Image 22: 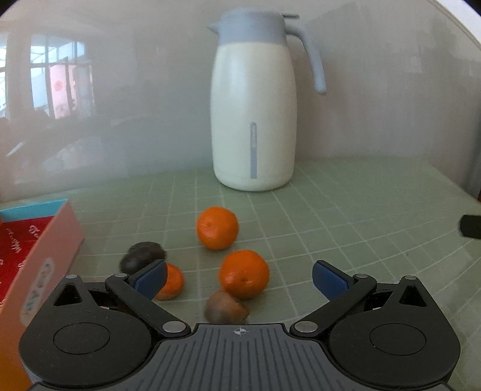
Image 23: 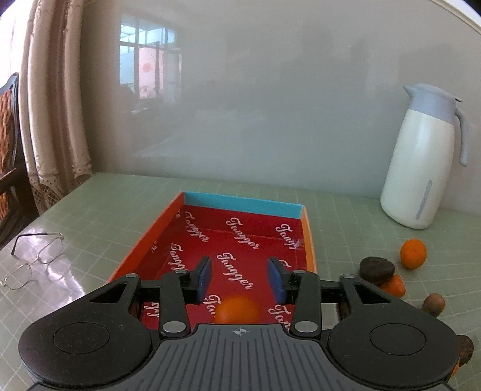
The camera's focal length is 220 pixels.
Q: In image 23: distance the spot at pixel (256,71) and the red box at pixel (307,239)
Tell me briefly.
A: Estimated: 34.5 cm.
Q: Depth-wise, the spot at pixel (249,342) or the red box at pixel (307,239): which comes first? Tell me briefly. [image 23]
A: The spot at pixel (249,342) is in front.
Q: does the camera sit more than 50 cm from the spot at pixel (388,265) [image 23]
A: No
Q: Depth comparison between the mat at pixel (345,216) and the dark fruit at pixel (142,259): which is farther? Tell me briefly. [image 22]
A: That's the mat.
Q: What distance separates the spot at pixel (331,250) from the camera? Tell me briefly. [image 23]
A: Its depth is about 29.9 cm.
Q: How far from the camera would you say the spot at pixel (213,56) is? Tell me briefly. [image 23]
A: Close to 38.6 cm.
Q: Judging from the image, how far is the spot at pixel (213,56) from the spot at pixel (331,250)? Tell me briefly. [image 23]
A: Best guess: 42.7 cm.
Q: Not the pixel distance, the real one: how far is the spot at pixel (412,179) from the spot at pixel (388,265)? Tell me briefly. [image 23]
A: Looks like 19.4 cm.
